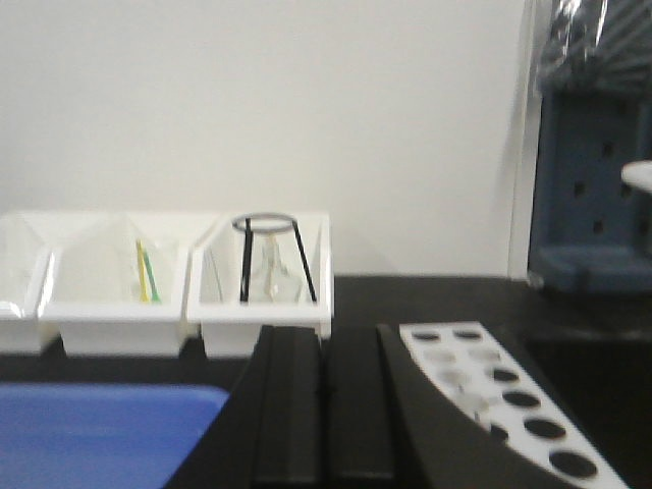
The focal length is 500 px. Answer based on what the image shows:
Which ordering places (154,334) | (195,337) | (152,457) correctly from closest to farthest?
(152,457) < (154,334) < (195,337)

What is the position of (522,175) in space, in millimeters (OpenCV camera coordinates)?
(303, -88, 776)

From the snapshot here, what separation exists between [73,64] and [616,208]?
84.5 centimetres

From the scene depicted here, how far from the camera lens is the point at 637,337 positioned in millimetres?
619

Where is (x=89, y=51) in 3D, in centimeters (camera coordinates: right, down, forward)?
(-35.1, -27.3, 76.1)

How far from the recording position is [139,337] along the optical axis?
56.8cm

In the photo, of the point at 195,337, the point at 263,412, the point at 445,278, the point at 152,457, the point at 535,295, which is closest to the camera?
the point at 263,412

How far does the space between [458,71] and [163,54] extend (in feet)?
1.445

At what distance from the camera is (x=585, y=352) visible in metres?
0.623

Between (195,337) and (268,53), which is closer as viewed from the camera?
(195,337)

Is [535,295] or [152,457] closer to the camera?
[152,457]

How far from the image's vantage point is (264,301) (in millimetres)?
617

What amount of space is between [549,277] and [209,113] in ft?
1.842

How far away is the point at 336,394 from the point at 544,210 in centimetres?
75.8

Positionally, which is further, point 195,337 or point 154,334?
point 195,337

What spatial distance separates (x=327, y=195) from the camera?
2.639 feet

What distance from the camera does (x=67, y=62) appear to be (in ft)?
2.514

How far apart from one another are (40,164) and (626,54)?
0.863 meters

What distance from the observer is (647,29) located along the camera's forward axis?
25.60 inches

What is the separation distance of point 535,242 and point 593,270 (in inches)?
3.96

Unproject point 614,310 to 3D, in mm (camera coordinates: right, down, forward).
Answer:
(390, 103, 683)

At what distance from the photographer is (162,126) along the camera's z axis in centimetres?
78.6

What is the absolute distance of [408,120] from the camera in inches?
30.32
